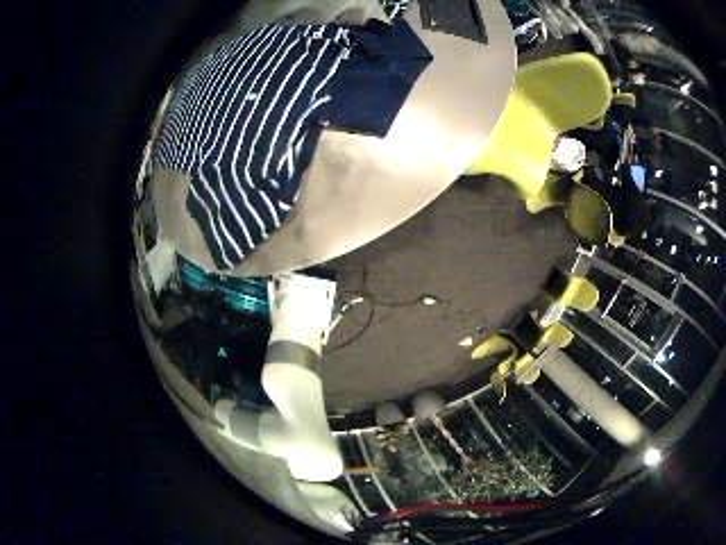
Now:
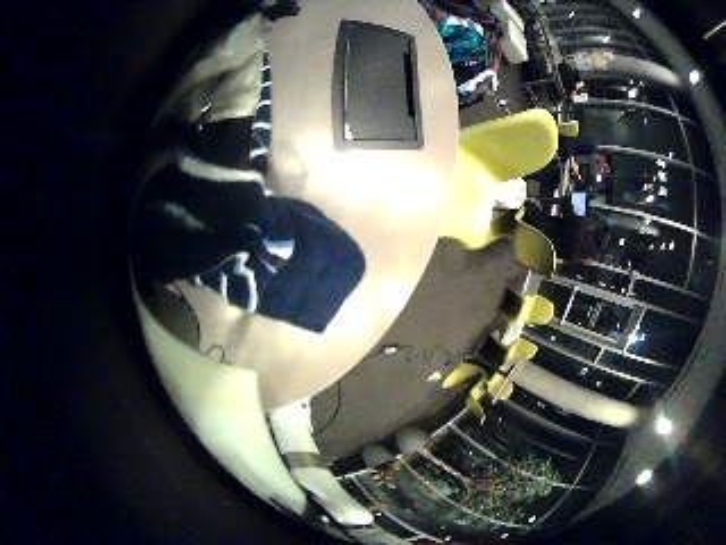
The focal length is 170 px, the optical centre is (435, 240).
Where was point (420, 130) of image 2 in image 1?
[484, 35]
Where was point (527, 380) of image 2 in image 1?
[554, 369]
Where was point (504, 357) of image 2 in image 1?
[539, 338]
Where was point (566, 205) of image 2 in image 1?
[625, 173]
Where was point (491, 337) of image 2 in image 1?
[529, 316]
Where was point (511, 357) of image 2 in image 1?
[545, 340]
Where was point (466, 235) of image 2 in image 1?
[521, 176]
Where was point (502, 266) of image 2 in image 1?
[553, 241]
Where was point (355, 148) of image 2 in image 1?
[436, 31]
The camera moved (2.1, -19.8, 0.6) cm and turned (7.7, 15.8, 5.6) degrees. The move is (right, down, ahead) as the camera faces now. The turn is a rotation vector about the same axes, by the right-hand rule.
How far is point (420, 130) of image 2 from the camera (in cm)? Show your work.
Same point in image 1: (484, 35)
Lens distortion: too large to triangulate
Depth ≈ 23.7 cm
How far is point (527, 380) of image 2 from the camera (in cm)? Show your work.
Same point in image 1: (554, 369)
Lens distortion: too large to triangulate
Depth ≈ 240.5 cm
